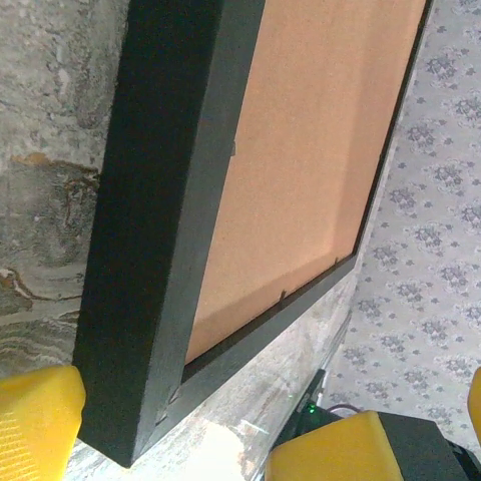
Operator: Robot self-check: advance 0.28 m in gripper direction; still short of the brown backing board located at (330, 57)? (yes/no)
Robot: no
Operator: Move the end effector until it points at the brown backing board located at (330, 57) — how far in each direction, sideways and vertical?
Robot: It needs 0.03 m right and 0.07 m up.
